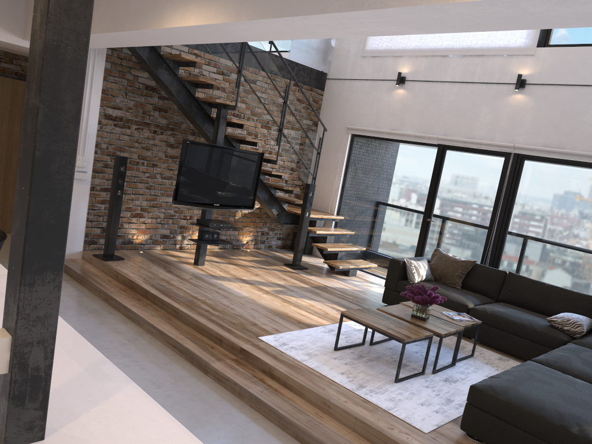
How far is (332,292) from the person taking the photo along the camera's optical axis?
6290mm

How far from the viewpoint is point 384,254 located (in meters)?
7.60

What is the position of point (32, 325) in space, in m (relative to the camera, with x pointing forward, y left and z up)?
(1.27, 0.65, -0.24)

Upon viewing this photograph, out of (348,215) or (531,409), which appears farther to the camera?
(348,215)

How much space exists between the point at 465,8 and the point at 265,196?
5542 millimetres

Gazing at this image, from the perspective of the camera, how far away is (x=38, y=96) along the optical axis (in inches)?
46.0

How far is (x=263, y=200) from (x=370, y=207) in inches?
66.3

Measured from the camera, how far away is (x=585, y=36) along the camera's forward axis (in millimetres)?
5773

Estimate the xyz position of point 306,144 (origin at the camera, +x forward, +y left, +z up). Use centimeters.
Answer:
(703, -15, 117)

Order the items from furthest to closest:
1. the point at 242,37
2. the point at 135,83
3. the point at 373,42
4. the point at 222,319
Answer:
the point at 373,42
the point at 135,83
the point at 222,319
the point at 242,37

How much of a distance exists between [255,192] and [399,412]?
3795 millimetres

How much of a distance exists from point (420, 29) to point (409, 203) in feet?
16.8

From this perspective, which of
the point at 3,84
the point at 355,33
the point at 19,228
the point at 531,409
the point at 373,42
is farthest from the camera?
the point at 373,42

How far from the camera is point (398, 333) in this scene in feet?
13.0

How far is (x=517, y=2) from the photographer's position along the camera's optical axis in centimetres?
181

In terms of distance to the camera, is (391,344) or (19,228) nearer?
(19,228)

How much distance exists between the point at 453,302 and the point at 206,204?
3019 millimetres

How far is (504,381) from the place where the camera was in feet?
10.8

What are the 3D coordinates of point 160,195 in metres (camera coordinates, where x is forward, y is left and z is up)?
(6.72, 1.78, 0.46)

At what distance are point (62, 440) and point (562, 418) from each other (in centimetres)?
269

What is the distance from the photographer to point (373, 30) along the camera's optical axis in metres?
2.52

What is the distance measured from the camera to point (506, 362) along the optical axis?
15.8 feet
